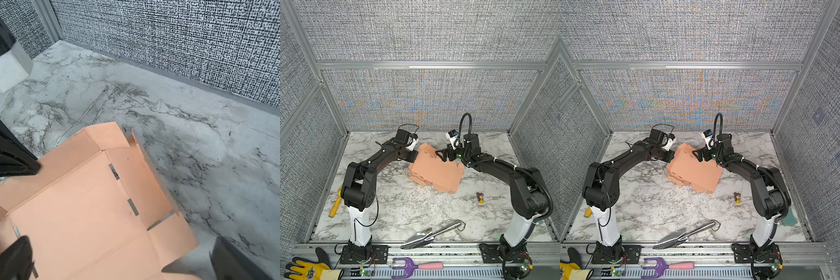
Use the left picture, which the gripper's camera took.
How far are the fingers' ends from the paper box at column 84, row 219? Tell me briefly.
Right now, the paper box at column 84, row 219 is 5.1 in from the gripper tips.
